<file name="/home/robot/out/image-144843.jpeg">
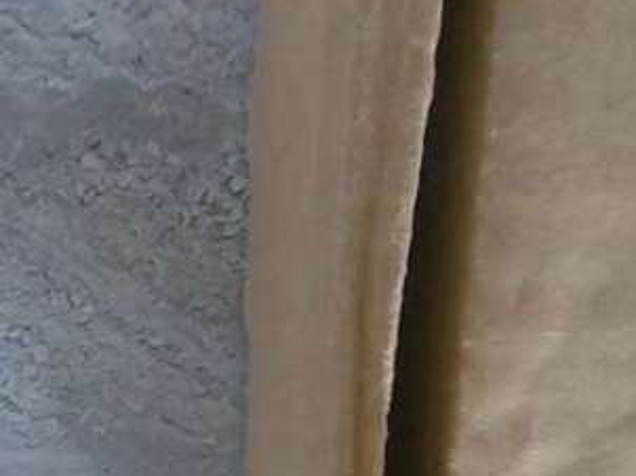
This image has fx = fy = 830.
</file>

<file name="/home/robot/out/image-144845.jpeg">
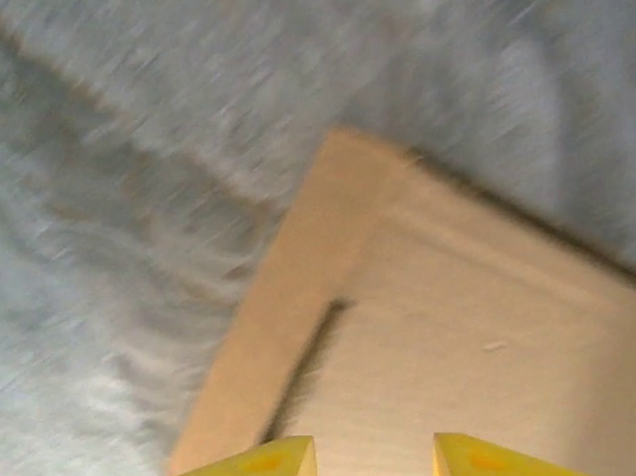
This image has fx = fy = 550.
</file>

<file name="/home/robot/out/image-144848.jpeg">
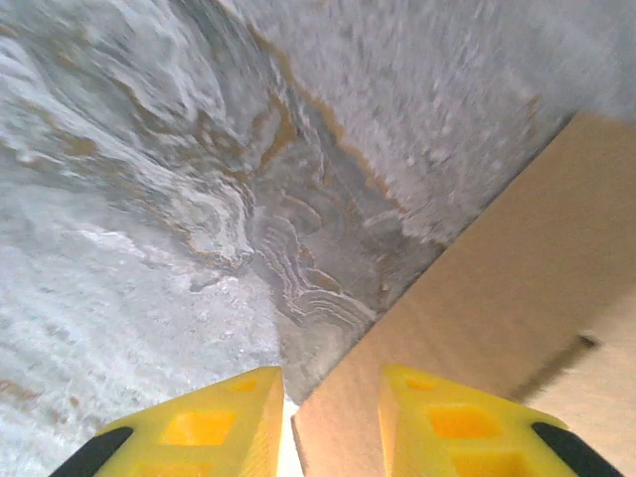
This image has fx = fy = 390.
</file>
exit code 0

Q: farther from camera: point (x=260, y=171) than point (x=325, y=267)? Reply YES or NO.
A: NO
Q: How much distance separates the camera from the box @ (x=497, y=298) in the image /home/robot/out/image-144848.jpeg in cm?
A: 11.6 centimeters
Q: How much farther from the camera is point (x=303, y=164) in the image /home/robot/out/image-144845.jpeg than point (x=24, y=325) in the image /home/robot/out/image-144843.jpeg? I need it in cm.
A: 9.8 centimeters
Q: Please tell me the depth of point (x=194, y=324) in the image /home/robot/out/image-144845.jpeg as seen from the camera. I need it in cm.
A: 21.7 centimeters
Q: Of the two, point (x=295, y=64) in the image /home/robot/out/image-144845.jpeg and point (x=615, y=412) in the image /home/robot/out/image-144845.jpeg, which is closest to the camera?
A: Point (x=295, y=64) in the image /home/robot/out/image-144845.jpeg
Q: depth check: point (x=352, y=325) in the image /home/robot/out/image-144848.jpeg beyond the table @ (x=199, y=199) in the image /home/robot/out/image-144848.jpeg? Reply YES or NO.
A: YES
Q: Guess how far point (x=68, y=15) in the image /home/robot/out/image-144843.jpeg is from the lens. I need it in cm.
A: 10.7 centimeters
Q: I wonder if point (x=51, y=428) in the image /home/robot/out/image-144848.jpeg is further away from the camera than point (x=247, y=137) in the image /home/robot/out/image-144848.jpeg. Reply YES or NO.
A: YES
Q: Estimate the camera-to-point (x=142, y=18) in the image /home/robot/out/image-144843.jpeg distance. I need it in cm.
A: 10.9 centimeters
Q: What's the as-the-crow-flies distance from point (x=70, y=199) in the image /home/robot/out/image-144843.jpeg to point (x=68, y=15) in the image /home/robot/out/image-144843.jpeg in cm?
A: 2.3 centimeters
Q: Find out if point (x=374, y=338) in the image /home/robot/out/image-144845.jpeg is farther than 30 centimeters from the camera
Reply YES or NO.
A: NO
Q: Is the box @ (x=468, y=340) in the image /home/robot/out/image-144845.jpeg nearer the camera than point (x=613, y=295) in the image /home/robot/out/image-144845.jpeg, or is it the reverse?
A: The box @ (x=468, y=340) in the image /home/robot/out/image-144845.jpeg
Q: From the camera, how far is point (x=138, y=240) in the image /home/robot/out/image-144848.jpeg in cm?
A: 11.0 centimeters
